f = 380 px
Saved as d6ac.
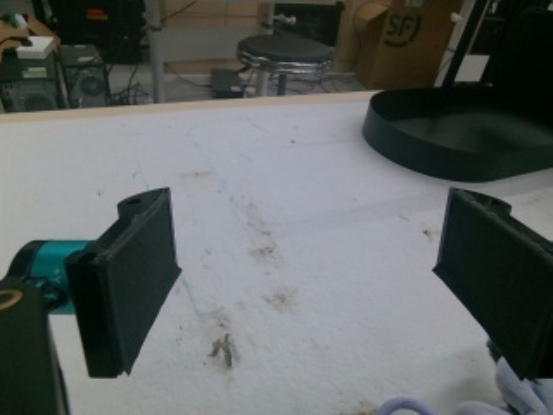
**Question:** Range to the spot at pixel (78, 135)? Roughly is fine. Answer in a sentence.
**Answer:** It's roughly 33 cm from the lens.

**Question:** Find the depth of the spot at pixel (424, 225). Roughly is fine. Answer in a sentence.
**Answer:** The camera is 27 cm from the spot at pixel (424, 225).

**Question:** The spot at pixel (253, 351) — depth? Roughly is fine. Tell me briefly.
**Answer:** About 18 cm from the camera.

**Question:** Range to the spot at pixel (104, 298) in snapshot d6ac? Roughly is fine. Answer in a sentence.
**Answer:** The spot at pixel (104, 298) in snapshot d6ac sits about 7 cm away.

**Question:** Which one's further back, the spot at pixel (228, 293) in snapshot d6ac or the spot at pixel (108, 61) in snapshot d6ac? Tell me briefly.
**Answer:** The spot at pixel (108, 61) in snapshot d6ac, by depth.

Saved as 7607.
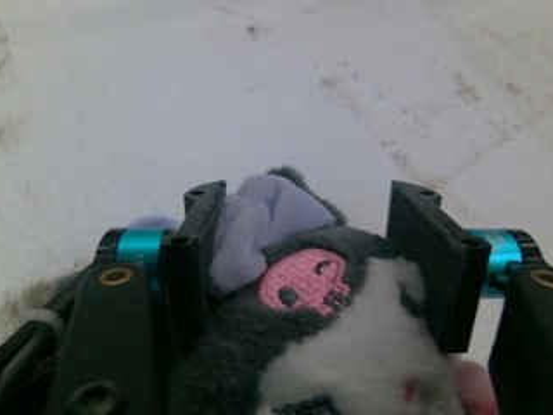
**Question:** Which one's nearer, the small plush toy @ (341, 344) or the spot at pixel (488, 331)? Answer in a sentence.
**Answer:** That's the small plush toy @ (341, 344).

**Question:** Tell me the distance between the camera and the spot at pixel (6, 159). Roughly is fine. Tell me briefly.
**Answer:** Roughly 13 cm from the viewpoint.

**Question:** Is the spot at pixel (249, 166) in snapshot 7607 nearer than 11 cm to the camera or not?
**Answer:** no

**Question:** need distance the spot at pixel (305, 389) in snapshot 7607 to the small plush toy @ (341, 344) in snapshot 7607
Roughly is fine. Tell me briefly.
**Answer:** approx 1 cm

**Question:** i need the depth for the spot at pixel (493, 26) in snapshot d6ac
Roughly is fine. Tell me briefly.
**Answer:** 236 cm or so.

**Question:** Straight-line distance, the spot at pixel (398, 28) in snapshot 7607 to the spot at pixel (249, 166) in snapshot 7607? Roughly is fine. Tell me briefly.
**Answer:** Roughly 14 cm.

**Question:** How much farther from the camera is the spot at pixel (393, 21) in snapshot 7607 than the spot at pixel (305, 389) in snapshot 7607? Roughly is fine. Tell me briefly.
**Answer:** Around 15 cm, I think.

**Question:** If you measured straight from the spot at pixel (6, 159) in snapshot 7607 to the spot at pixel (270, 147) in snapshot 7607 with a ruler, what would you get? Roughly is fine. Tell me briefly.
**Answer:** Approximately 10 cm.

